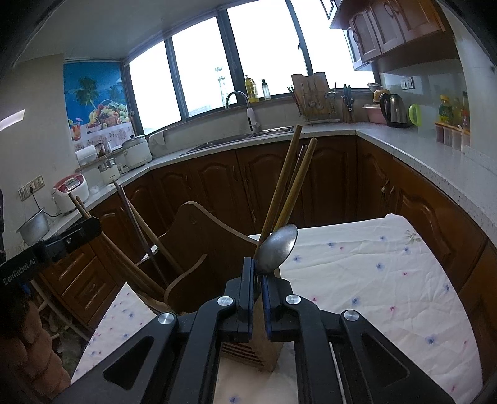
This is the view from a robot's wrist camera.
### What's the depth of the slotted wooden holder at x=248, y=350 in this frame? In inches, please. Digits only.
5.4

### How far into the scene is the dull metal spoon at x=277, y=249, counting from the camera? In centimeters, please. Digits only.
9.9

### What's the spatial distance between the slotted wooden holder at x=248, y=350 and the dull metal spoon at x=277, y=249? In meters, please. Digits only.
0.110

